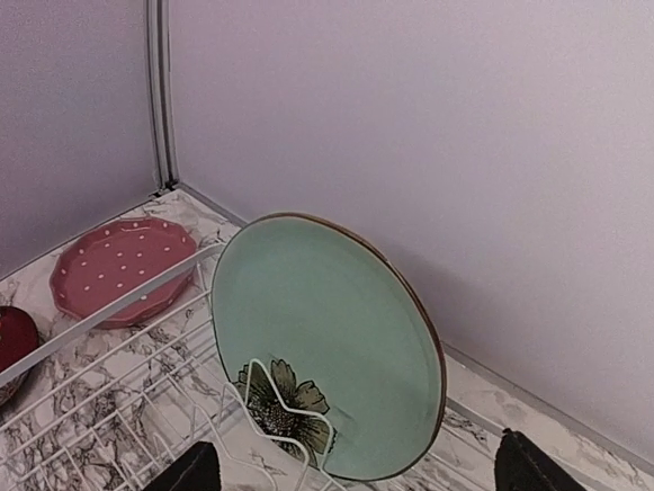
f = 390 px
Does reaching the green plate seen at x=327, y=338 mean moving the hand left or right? Confirmed: left.
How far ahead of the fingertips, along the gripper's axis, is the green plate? Approximately 5.8in.
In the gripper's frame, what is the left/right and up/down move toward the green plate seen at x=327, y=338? Go 0.6in left and 2.6in down.
